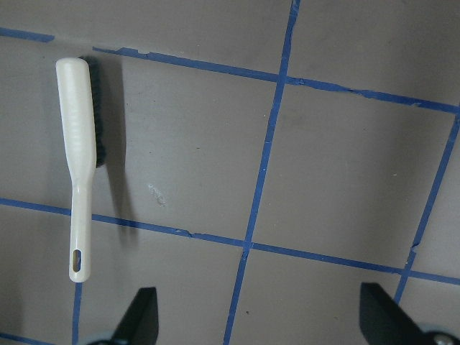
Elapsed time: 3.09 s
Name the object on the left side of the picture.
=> a white brush with dark bristles
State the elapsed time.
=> 3.09 s
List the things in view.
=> white brush, blue grid lines, grey surface, dark gripper fingers
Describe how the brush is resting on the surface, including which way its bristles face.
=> It is lying on its side with its bristles facing right.
State the distance between the gripper fingertips and the white brush at 78,157. [centimetres]
=> 34cm
